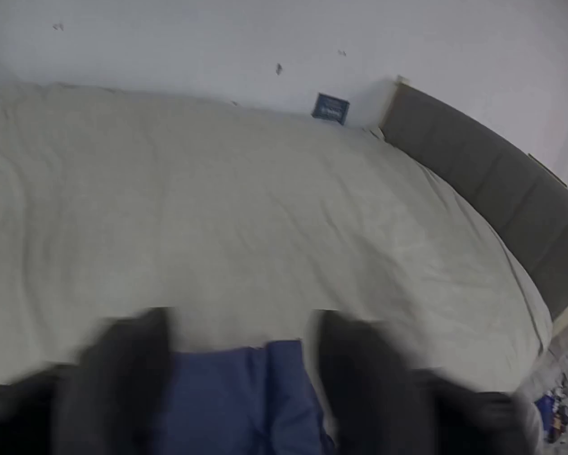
Looking at this photo, what's the depth of the spot at pixel <362, 314>? [cm] Return JSON.
=> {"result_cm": 36.1}
For this image, is the camera closer to the spot at pixel <349, 191> or not, when compared with the spot at pixel <196, 250>? Return JSON.
=> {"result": false}
How far does the camera sit from the spot at pixel <92, 284>? [cm] Return JSON.
=> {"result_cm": 24.4}
Which is closer to the camera if you compare the spot at pixel <385, 44> and the spot at pixel <277, 293>? Return JSON.
=> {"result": "spot at pixel <277, 293>"}
